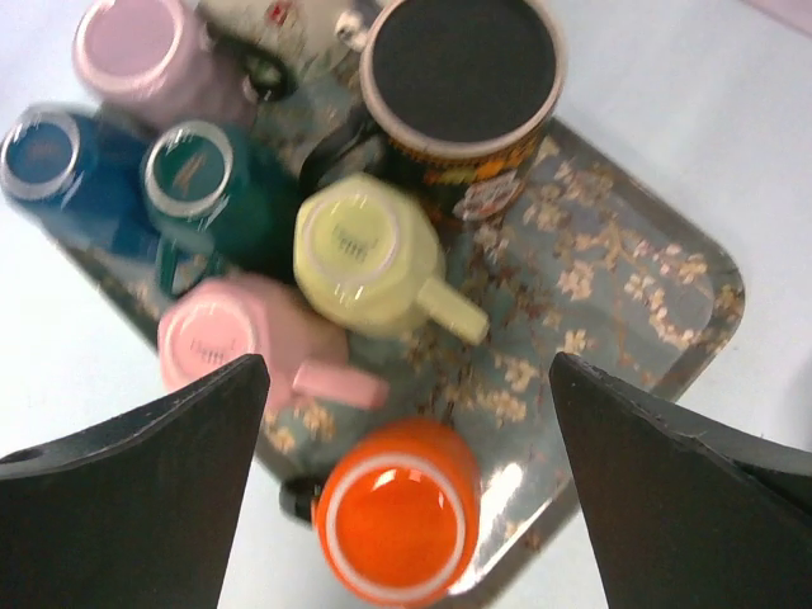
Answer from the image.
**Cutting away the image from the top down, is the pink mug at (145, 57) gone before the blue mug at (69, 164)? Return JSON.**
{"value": "yes"}

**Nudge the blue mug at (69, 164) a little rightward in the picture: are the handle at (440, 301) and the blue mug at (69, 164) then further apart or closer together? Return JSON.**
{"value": "closer together"}

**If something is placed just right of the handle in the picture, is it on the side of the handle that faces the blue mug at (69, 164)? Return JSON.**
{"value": "no"}

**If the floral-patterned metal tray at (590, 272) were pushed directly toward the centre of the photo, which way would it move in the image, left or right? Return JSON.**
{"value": "left"}

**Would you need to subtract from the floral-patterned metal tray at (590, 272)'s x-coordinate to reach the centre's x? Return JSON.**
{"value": "yes"}

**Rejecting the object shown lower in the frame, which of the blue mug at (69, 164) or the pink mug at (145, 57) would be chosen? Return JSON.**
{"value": "the pink mug"}

